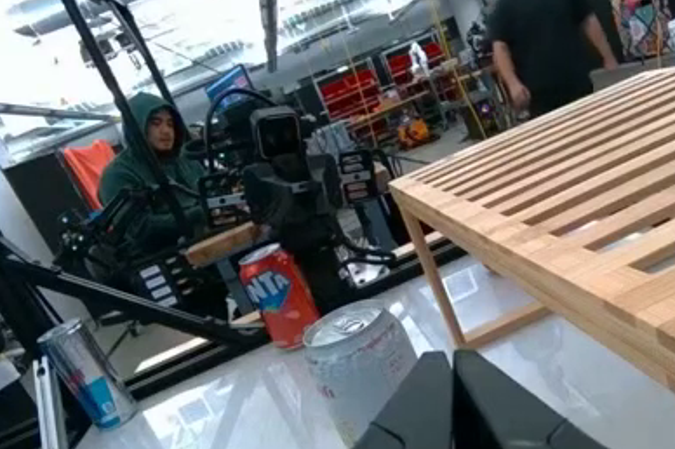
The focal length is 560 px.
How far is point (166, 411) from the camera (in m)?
0.693
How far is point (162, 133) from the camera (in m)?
2.332
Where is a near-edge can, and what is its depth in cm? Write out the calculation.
Location: (82, 366)
Opposite edges: (56, 327), (120, 423)
Size in pixels = √((120 − 56)² + (423 − 327)²) = 115 px
Physical size ≈ 14.0 cm
Depth = focal length × physical size / size in pixels = 560 × 14.0 / 115 = 68.2 cm
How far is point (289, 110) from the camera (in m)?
0.598
